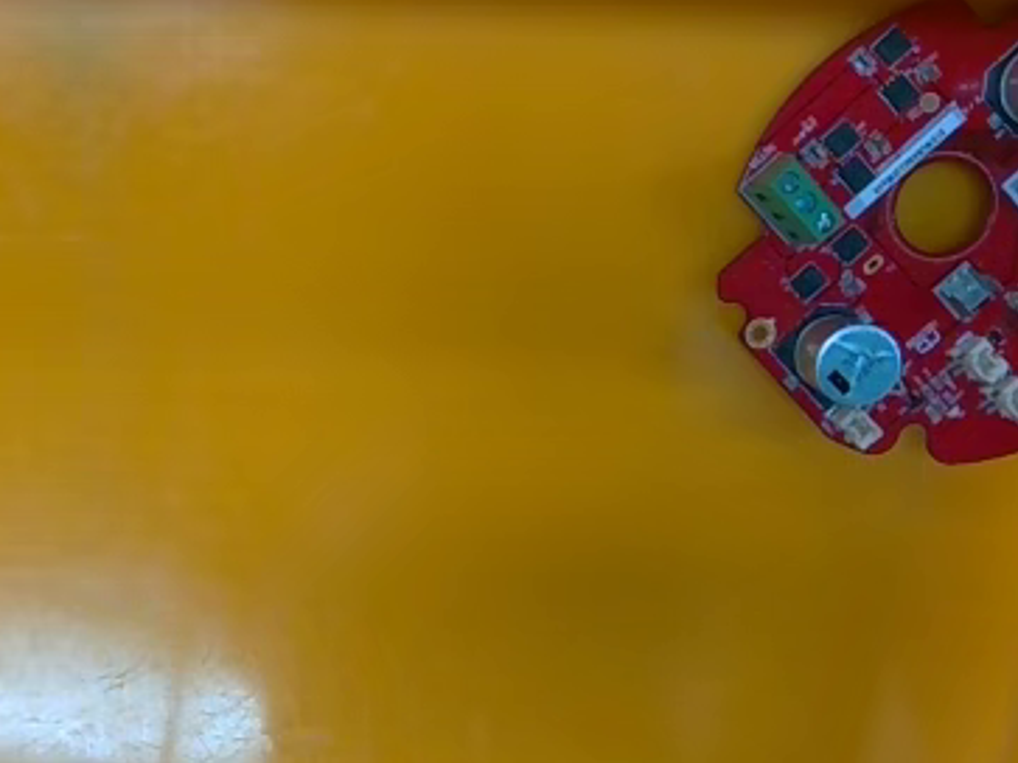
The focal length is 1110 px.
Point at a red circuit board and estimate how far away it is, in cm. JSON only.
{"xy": [893, 99], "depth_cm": 21.1}
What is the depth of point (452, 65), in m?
0.209
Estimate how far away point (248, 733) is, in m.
0.261
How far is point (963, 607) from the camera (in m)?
0.256
